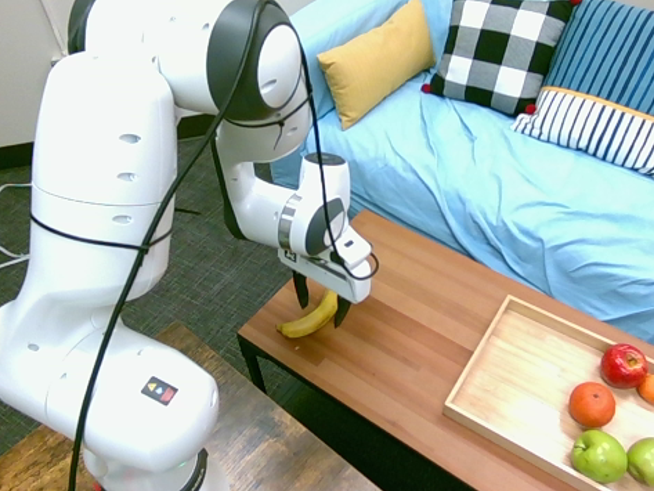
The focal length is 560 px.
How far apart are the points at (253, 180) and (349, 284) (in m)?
0.28
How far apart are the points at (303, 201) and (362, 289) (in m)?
0.22
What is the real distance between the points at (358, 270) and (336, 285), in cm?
6.8
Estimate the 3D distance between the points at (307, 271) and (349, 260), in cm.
13.4
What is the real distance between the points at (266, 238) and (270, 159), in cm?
20.5
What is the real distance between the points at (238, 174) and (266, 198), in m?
0.09
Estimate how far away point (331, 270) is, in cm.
101.6
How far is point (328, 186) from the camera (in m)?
0.88
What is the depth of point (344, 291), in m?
1.01
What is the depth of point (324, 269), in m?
1.02
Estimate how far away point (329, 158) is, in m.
0.92
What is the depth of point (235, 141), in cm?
71.3
